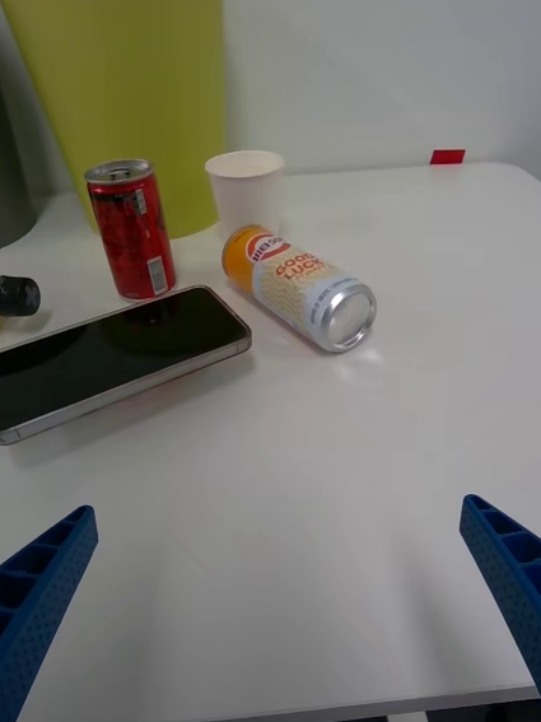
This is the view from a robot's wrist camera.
Need depth of the flat black smartphone at pixel [110, 355] from the camera. [mm] A rough figure will do. -> 315
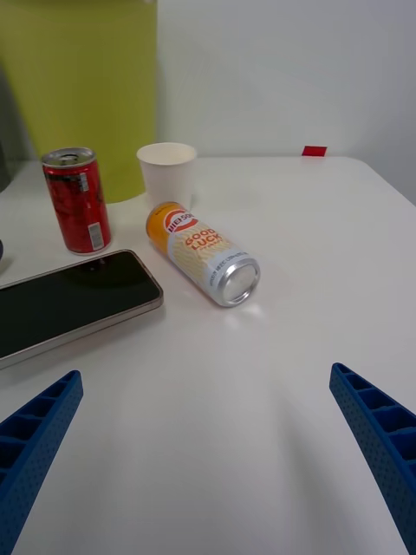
Need depth of the phone at pixel [69, 303] from the camera. [mm] A rough figure will do. -> 275
